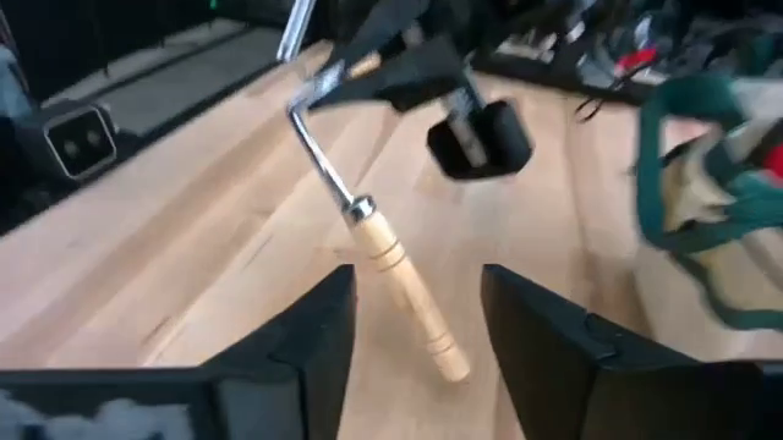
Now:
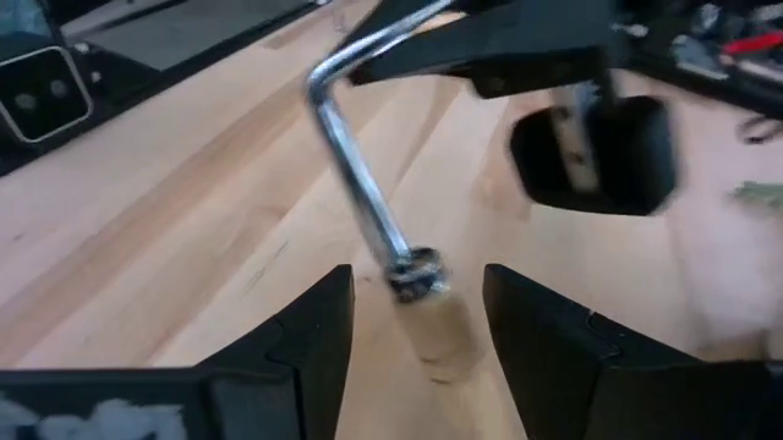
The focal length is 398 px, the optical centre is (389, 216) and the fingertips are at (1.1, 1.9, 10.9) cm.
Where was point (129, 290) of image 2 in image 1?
[157, 274]
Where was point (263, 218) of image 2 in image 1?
[254, 219]
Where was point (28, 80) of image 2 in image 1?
[73, 132]
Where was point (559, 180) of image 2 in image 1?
[463, 162]
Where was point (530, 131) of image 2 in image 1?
[437, 131]
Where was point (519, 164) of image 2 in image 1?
[435, 153]
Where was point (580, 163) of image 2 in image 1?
[471, 147]
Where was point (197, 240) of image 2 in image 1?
[204, 238]
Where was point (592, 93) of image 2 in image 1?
[467, 101]
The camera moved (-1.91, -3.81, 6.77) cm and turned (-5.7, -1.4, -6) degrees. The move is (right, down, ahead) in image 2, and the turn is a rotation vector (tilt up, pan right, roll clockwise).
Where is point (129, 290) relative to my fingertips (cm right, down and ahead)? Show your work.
Match in image 1: (157, 274)
Lens distortion: small
With the camera's turn undone = (157, 274) rotated by (5.7, 1.4, 6) degrees = (169, 210)
Disparity in y = 210 - 290 = -80 px
Pixels from centre = 210 - 216 = -6 px
Depth = (focal length · move down - pixels from centre · move ahead) / disparity = (398 · (-3.81) - (-6) · 6.77) / (-80) = (-1516.38 - (-40.62)) / (-80) = -1475.76 / (-80) = 18.4 cm
Right of the camera ≈ -12.2 cm
Down from the camera ≈ 3.5 cm
From the fingertips = (right, down, depth) - fingertips = (-12.2, 3.5, 18.4) - (1.1, 1.9, 10.9) = (-13.3, 1.6, 7.5) cm
Would the fingertips close on that exact spot? no
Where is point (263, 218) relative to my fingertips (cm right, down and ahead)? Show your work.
Match in image 1: (254, 219)
Lens distortion: small
With the camera's turn undone = (254, 219) rotated by (5.7, 1.4, 6) degrees = (266, 166)
Disparity in y = 166 - 218 = -52 px
Pixels from centre = 166 - 216 = -50 px
Depth = (focal length · move down - pixels from centre · move ahead) / disparity = (398 · (-3.81) - (-50) · 6.77) / (-52) = (-1516.38 - (-338.5)) / (-52) = -1177.88 / (-52) = 22.7 cm
Right of the camera = (x - centre x) · depth / focal length = (263 - 389) · 22.7 / 398 = -7.2 cm
Down from the camera = (y - centre y) · depth / focal length = (218 - 216) · 22.7 / 398 = 0.1 cm
From the fingertips = (right, down, depth) - fingertips = (-7.2, 0.1, 22.7) - (1.1, 1.9, 10.9) = (-8.3, -1.8, 11.8) cm
Would the fingertips close on that exact spot? no
